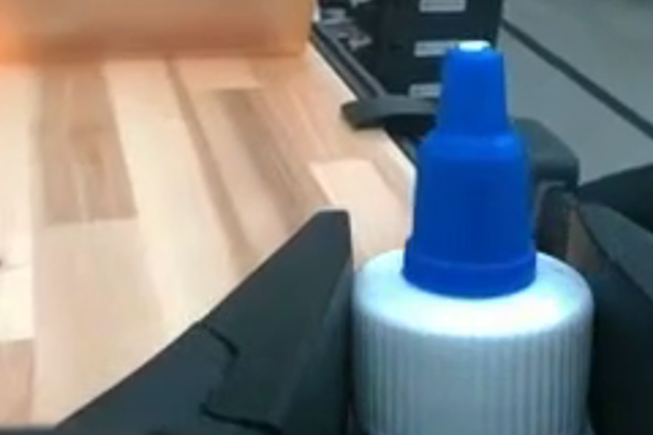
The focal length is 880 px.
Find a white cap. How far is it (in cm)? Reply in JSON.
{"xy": [472, 362], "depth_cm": 8.3}
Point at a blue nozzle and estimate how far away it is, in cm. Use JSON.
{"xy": [472, 246], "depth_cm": 8.9}
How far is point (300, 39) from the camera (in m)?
0.589
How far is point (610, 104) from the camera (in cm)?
301.3
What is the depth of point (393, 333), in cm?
8.5
